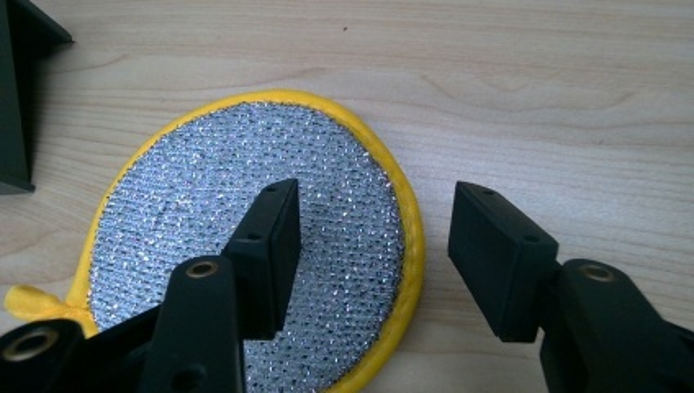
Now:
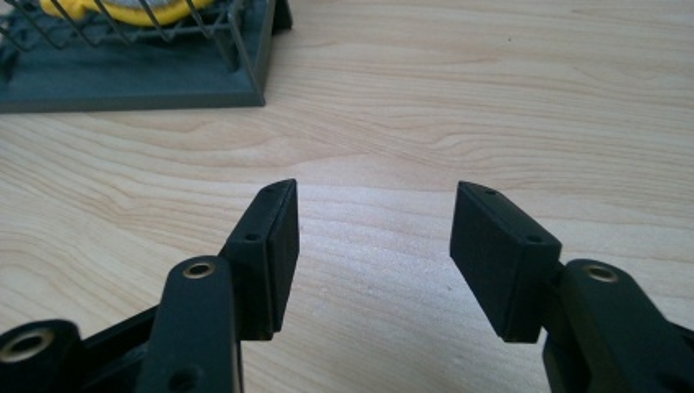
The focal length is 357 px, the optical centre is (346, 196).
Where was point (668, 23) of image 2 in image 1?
out of view
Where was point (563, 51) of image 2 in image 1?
[414, 45]
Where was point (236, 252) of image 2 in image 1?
on the gripper
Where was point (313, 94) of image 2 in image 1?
[96, 154]
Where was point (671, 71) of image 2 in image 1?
[548, 73]
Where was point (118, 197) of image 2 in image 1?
out of view
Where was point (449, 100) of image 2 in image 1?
hidden
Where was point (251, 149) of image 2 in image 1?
[23, 255]
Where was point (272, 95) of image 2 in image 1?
[48, 160]
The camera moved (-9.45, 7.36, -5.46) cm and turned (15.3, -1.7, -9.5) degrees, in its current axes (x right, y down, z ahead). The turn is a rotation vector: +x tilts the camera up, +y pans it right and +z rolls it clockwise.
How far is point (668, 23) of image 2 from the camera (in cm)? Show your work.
Match in image 1: out of view, so can't triangulate
Depth by eye ~ 22.1 cm
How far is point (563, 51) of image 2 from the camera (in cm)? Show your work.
Match in image 1: (414, 45)
Lens distortion: small
Corrected for the turn = (414, 45) rotated by (-15.3, 1.7, 9.5) degrees = (435, 160)
Shift in x = 435 - 563 = -128 px
Pixels from centre = 435 - 346 = 89 px
Depth = (focal length * move right - pixels from centre * move ahead) / shift = (357 * (-9.45) - 89 * (-5.46)) / (-128) = (-3373.65 - (-485.94)) / (-128) = -2887.71 / (-128) = 22.6 cm
